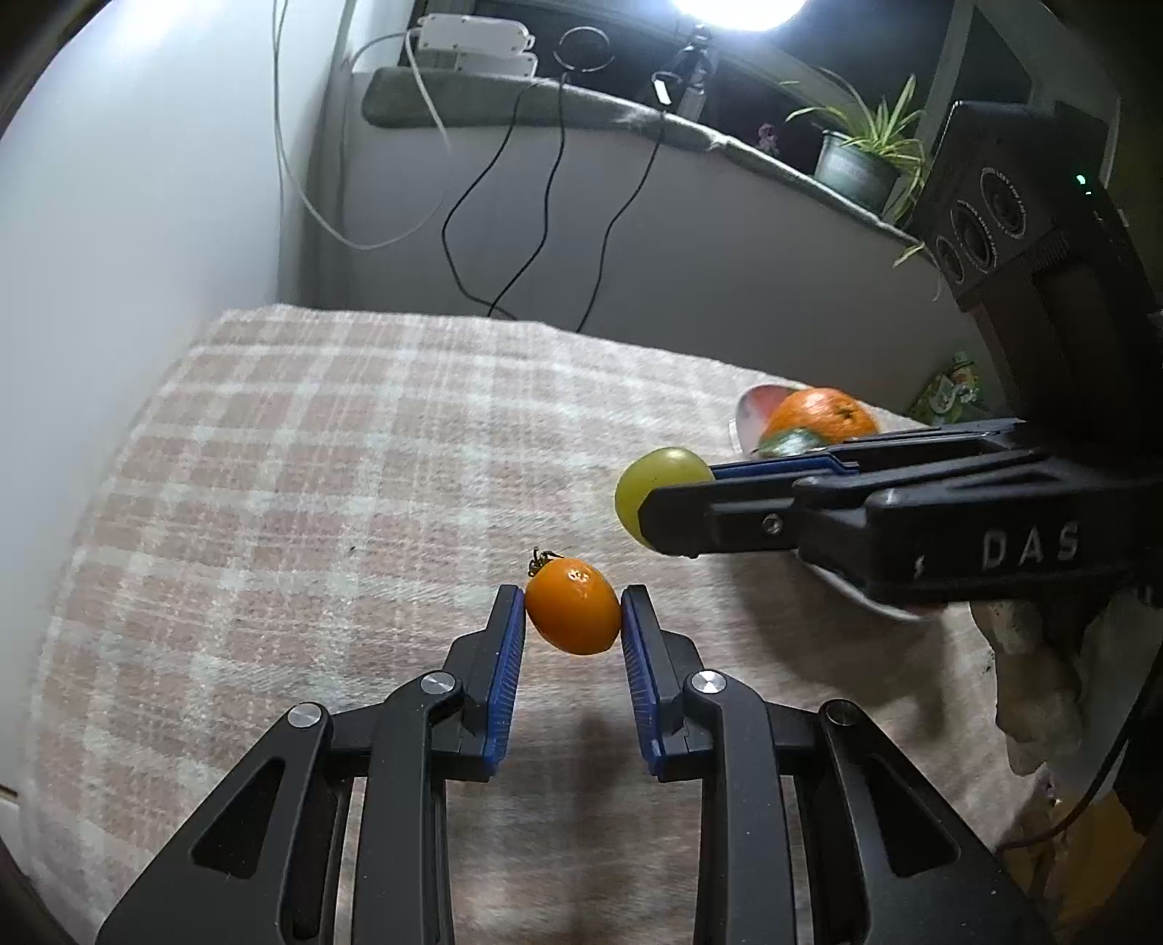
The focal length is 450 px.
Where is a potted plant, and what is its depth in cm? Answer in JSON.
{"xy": [858, 156], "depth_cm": 45.8}
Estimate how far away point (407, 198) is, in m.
0.421
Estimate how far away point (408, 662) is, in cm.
13.3
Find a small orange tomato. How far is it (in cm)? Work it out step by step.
Location: (573, 605)
Endpoints: (563, 650), (582, 561)
Span in pixels = √((582 - 563)² + (650 - 561)²) = 91 px
True span ≈ 2.5 cm
Depth = focal length · true span / span in pixels = 450 · 2.5 / 91 = 12.4 cm
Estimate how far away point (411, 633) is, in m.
0.140
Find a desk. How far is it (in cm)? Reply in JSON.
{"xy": [305, 465], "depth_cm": 17.5}
